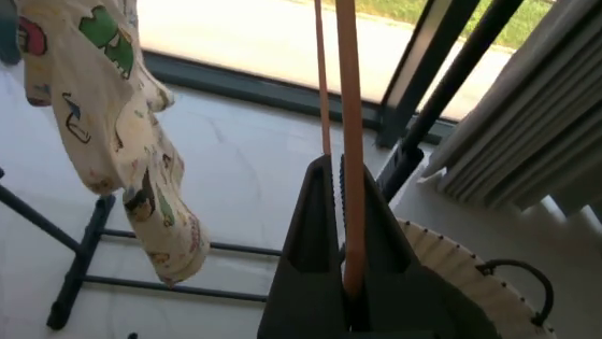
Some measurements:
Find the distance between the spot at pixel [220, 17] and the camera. Approximately 41.6 inches.
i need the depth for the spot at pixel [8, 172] Approximately 39.7 inches.
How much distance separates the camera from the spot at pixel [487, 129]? Approximately 38.9 inches.
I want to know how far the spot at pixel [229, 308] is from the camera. Approximately 37.7 inches.
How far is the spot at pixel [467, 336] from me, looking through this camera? Approximately 32.1 inches.
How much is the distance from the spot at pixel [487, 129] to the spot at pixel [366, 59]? Approximately 17.1 inches.
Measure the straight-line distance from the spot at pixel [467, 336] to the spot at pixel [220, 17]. Approximately 43.3 inches.
